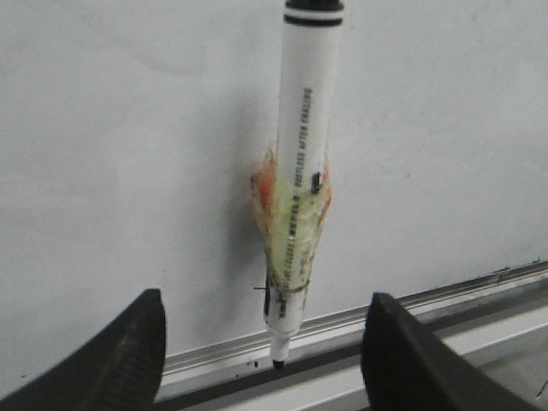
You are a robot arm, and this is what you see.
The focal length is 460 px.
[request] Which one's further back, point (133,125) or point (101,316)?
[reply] Point (101,316) sits farther back.
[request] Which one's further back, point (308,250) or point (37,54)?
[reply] Point (308,250) sits farther back.
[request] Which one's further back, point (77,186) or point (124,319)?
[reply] Point (77,186) sits farther back.
